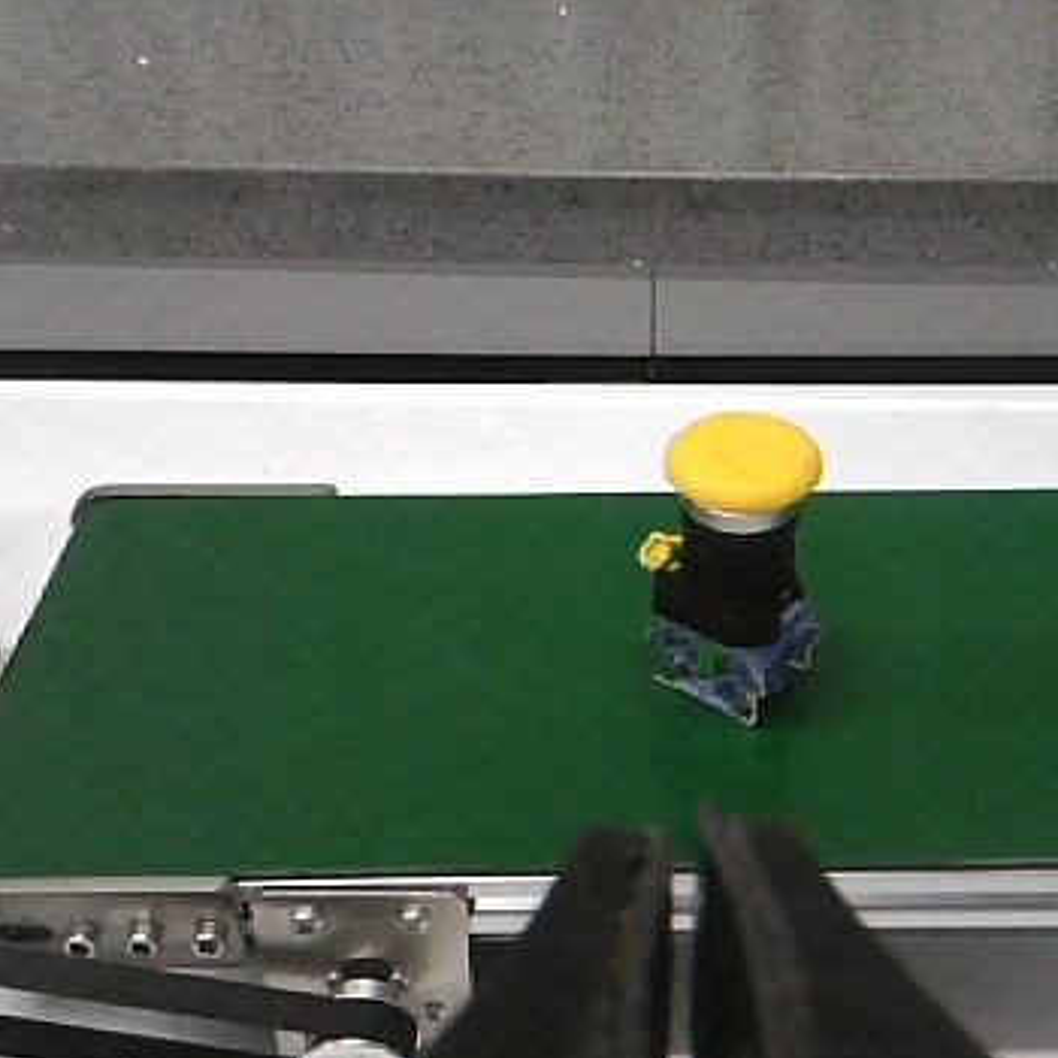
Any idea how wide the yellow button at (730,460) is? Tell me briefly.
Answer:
It measures about 0.036 m.
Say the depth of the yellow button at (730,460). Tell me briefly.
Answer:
Its depth is about 0.345 m.
